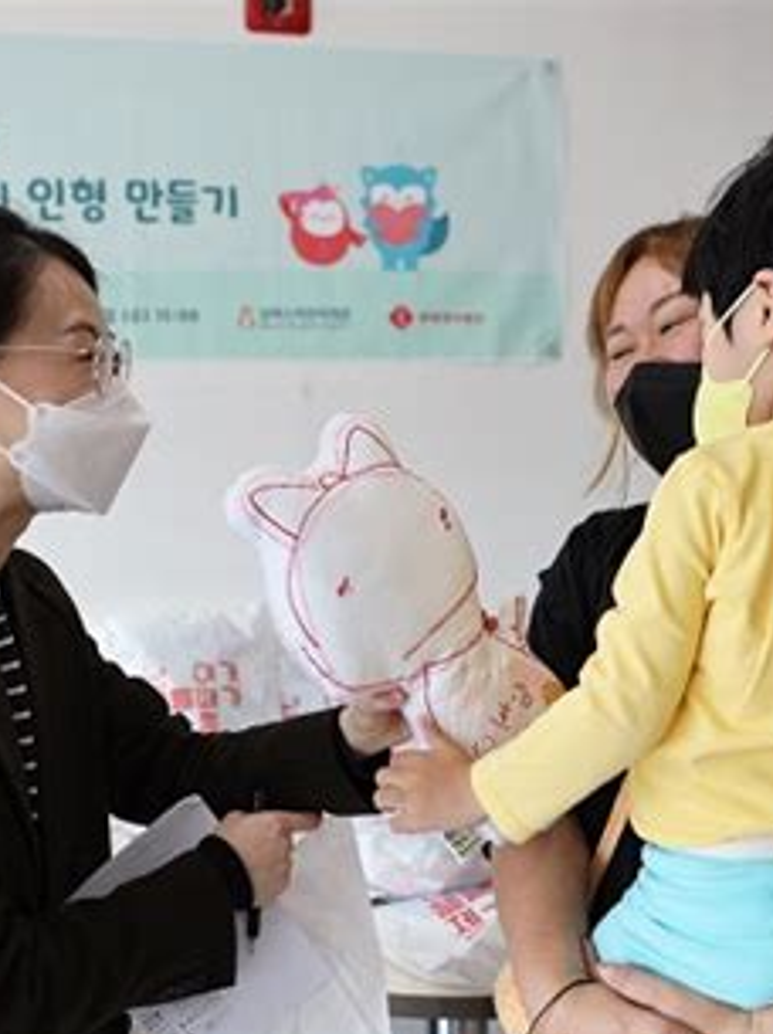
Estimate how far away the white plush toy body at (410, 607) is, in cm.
111.8
